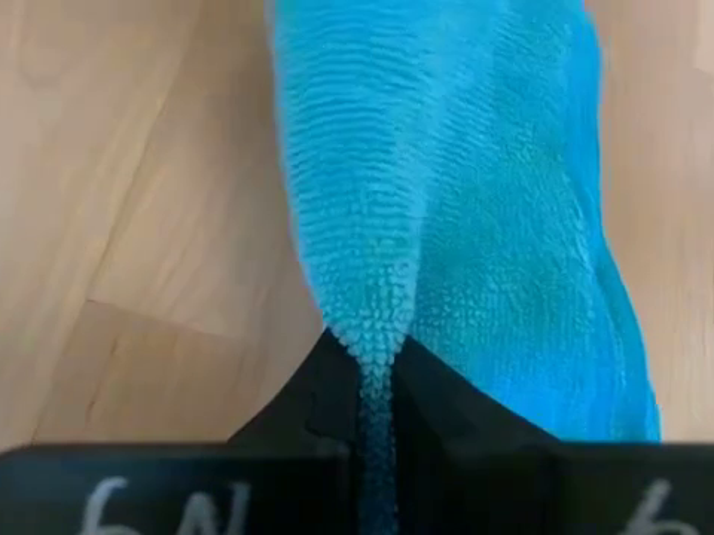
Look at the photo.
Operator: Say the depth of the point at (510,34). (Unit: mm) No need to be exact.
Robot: ~146 millimeters
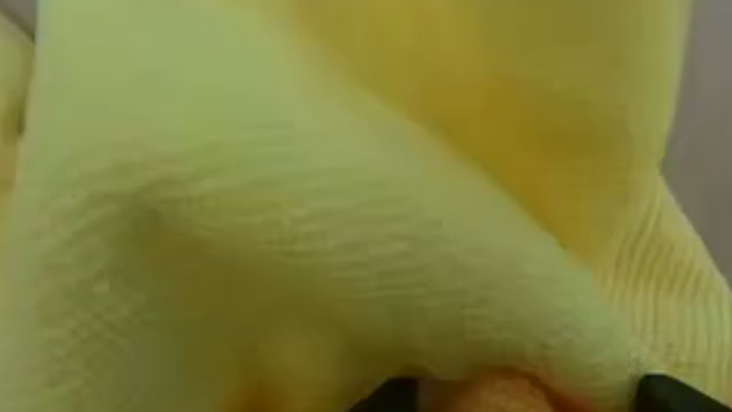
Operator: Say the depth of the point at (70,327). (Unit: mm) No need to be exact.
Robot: ~93 millimeters
